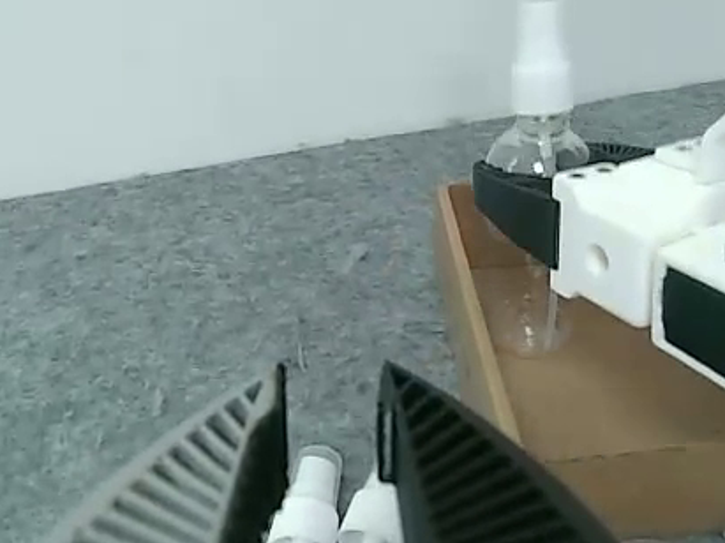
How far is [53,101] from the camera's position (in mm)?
565

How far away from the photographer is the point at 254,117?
598 millimetres

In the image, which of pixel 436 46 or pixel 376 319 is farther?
pixel 436 46

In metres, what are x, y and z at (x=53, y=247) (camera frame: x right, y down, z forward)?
(-0.201, -0.016, 0.523)

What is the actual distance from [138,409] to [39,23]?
282 mm

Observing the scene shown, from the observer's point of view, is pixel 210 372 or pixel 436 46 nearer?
pixel 210 372

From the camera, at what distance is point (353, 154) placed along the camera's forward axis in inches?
22.93

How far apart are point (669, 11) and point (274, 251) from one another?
0.363 m

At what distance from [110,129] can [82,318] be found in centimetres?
17.5

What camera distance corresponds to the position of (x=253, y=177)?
571 mm

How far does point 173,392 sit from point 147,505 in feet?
1.083

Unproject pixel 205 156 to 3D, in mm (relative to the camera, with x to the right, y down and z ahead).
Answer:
(-122, -90, 616)

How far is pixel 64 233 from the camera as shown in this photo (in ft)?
1.751

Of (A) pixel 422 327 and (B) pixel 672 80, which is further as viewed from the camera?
(B) pixel 672 80

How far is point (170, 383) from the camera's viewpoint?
42.5 centimetres

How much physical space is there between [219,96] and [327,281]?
0.620 feet

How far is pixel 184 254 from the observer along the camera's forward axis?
1.669ft

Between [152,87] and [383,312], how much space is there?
25.2 cm

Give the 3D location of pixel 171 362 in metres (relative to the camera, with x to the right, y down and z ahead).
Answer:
(-0.104, 0.050, 0.438)

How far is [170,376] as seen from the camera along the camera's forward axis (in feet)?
1.410

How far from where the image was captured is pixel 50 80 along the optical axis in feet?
1.821
